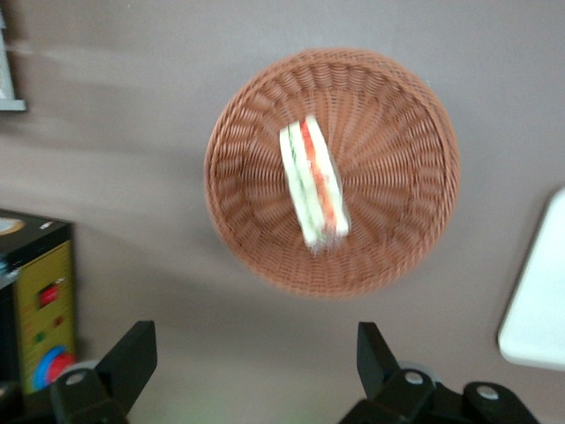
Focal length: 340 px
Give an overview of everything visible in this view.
A wrapped sandwich, or a model of one, sits in a round wicker basket on a plain grey surface. A black and yellow box with a red and blue knob is at the left, and part of a white object with rounded corners shows at the right edge. Two black gripper fingers reach in from the bottom.
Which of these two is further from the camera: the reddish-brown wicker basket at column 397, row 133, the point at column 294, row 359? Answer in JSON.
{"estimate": "point at column 294, row 359"}
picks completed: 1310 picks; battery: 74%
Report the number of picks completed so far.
So far, 1310 picks have been completed.
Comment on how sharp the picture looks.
Slightly soft and a bit blurry
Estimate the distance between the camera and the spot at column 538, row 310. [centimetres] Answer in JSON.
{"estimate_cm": 49}
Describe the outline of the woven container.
It is round, almost a perfect circle.
